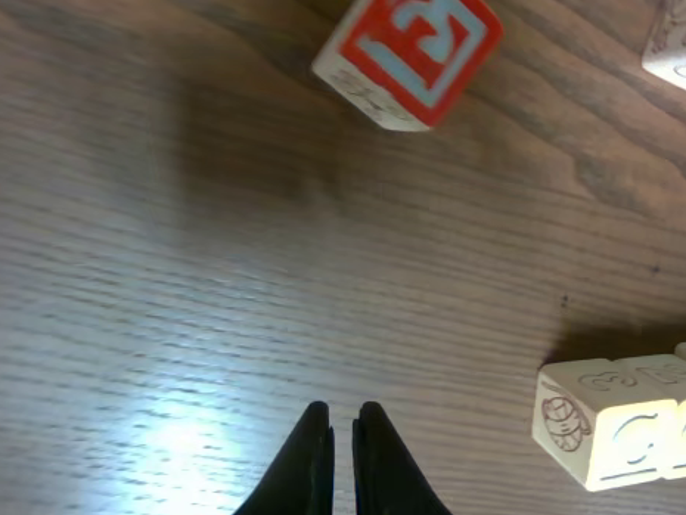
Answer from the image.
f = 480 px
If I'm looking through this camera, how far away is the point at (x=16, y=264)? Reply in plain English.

I'd say 125 mm.

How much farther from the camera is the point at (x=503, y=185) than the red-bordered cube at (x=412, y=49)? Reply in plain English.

Just about 47 mm.

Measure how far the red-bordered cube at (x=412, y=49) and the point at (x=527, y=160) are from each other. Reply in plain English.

Around 66 mm, point to point.

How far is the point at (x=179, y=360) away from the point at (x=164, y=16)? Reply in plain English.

Roughly 94 mm.

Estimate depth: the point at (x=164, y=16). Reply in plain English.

About 120 mm from the camera.

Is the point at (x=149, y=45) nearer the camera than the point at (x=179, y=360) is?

yes

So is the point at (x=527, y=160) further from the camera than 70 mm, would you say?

yes

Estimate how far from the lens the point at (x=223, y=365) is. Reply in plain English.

That's 145 mm.

